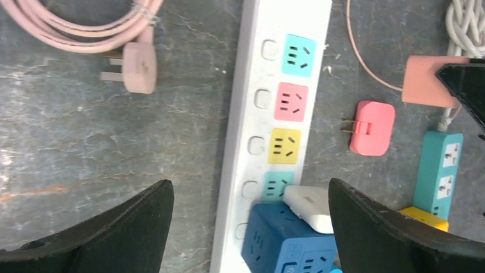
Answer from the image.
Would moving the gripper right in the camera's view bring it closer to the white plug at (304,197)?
Yes
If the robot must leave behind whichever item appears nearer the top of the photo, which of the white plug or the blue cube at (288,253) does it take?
The blue cube
